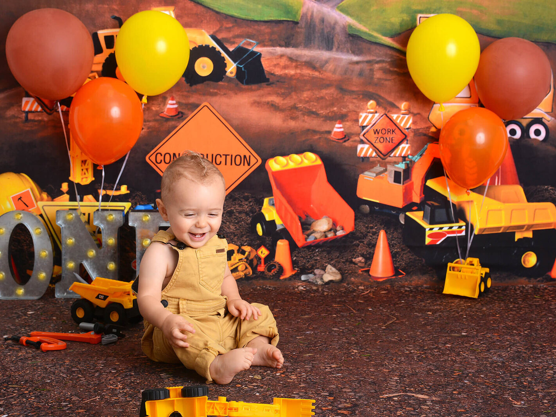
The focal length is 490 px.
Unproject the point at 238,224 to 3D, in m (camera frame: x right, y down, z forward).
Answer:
(-0.24, 0.10, 2.98)

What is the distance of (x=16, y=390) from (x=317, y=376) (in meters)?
0.99

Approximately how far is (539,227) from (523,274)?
0.31 meters

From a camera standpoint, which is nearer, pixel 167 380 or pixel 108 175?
pixel 167 380

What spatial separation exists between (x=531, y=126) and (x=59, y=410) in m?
2.95

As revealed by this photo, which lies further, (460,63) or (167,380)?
(460,63)

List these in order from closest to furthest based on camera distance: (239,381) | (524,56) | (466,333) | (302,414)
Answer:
1. (302,414)
2. (239,381)
3. (466,333)
4. (524,56)

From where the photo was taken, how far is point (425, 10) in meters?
2.93

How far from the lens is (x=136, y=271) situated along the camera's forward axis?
280cm

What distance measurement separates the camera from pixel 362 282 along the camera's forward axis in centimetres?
302

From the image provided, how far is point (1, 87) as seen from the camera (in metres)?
2.82

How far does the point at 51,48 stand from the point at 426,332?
2204 mm

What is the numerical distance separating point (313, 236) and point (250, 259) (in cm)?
41

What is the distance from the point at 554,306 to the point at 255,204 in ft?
5.75

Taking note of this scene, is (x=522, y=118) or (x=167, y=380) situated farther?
(x=522, y=118)

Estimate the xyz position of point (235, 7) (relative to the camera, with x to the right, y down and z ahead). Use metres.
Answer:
(-0.25, -1.17, 2.86)

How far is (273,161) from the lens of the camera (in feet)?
9.71

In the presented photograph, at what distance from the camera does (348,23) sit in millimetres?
2920

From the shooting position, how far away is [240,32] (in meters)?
2.87

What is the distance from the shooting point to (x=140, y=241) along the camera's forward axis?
2.71m

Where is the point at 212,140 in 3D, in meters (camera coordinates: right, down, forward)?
(-0.39, -0.40, 2.92)

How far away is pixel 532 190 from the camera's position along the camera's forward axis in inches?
120

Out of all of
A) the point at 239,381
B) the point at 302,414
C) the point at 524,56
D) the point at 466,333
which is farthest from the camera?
the point at 524,56
